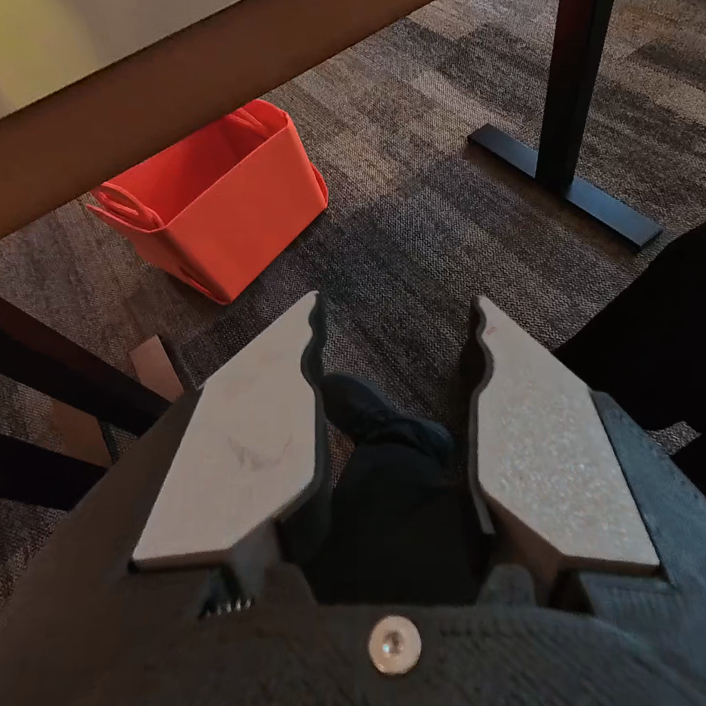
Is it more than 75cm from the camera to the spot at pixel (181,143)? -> Yes
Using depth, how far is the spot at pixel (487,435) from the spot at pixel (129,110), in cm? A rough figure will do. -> About 17cm
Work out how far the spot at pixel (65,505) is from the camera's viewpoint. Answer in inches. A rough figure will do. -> About 33in
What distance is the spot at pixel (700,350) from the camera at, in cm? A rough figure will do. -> About 32cm
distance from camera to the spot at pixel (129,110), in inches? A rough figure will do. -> About 6in
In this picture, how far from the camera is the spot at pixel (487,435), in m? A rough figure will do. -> About 0.08m
